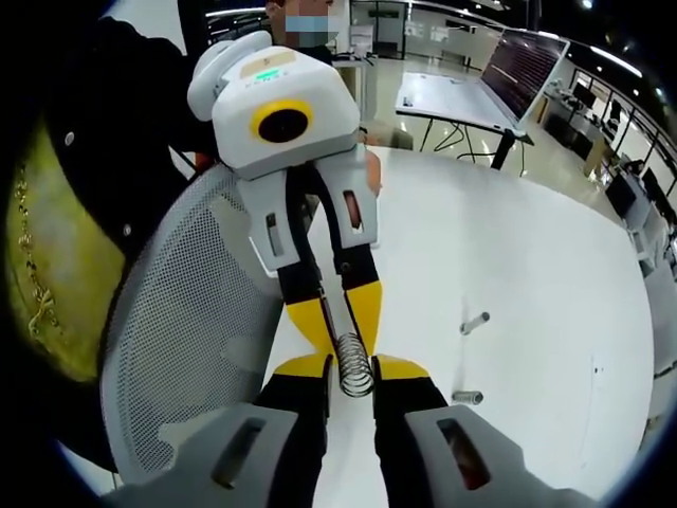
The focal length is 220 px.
Tell me how far into the scene the surface at (388, 247) sits, measured from the camera. Measure in cm. No need to be exact. Answer in JSON. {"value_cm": 34}
What's the depth to the surface at (414, 412) in cm? No need to be exact. Answer in JSON. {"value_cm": 6}
Looking at this photo, what's the depth of the surface at (442, 359) in cm? No need to be exact. Answer in JSON. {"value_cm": 25}
Need to know how much deeper the surface at (540, 227) is than the surface at (241, 269). Measure in cm. No need to be exact. Answer in JSON. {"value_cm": 8}
What distance separates the surface at (222, 189) from the camera in cm? No need to be exact. Answer in JSON. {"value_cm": 23}
